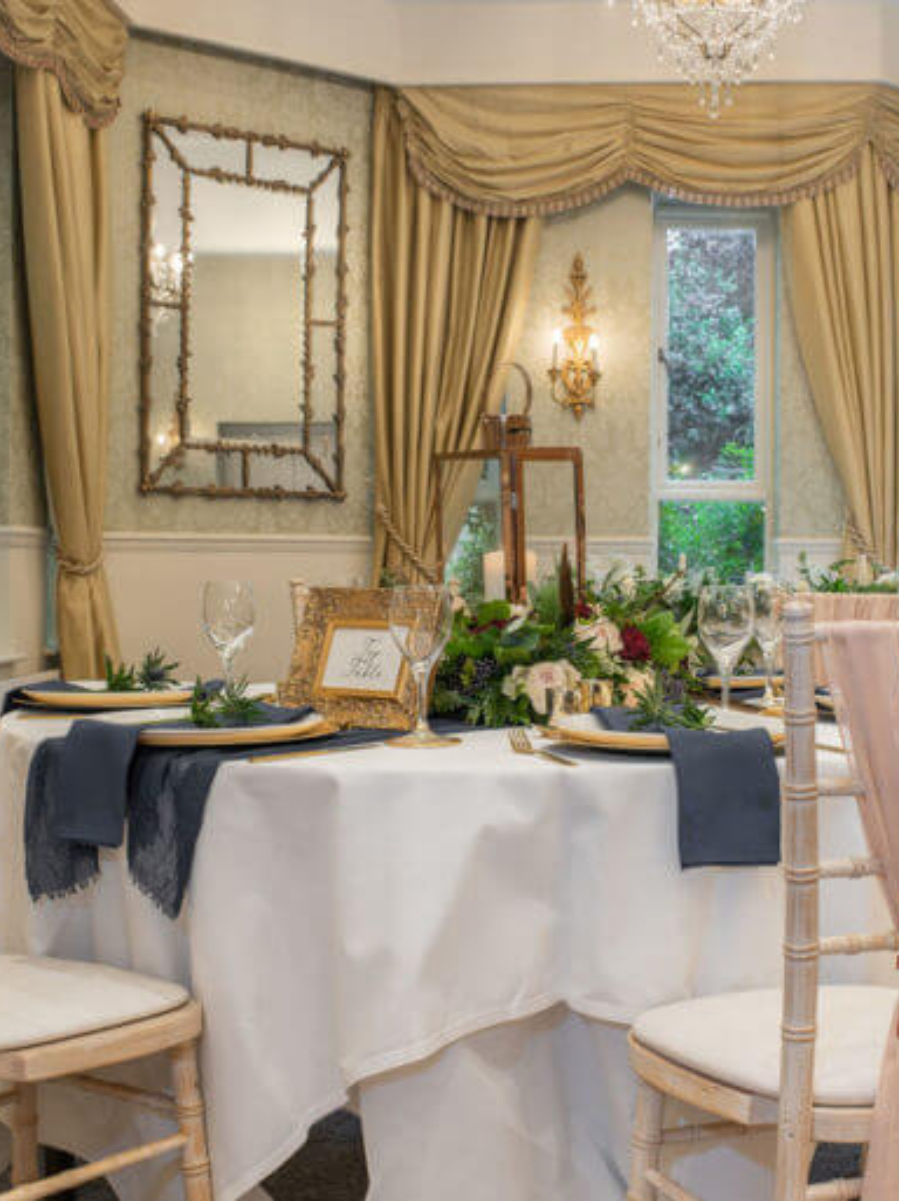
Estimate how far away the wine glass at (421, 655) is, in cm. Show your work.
Endpoints: (420, 584), (424, 747)
Real size ≈ 24.5 cm
Apparent size = √((424 - 420)² + (747 - 584)²) = 163 px
Focal length ≈ 1480 px
Depth = focal length × real size / apparent size = 1480 × 24.5 / 163 = 222.5 cm
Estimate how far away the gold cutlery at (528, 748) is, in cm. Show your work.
Endpoints: (508, 744), (576, 762)
Real size ≈ 10.1 cm
Apparent size = √((576 - 508)² + (762 - 744)²) = 70 px
Depth = focal length × real size / apparent size = 1480 × 10.1 / 70 = 213.5 cm
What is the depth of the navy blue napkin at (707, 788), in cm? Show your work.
Endpoints: (605, 728), (766, 729)
Real size ≈ 21.6 cm
Apparent size = √((766 - 605)² + (729 - 728)²) = 161 px
Depth = focal length × real size / apparent size = 1480 × 21.6 / 161 = 198.6 cm
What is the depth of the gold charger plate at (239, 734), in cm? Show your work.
Endpoints: (139, 742), (339, 725)
Real size ≈ 28.6 cm
Apparent size = √((339 - 139)² + (742 - 725)²) = 201 px
Depth = focal length × real size / apparent size = 1480 × 28.6 / 201 = 210.6 cm
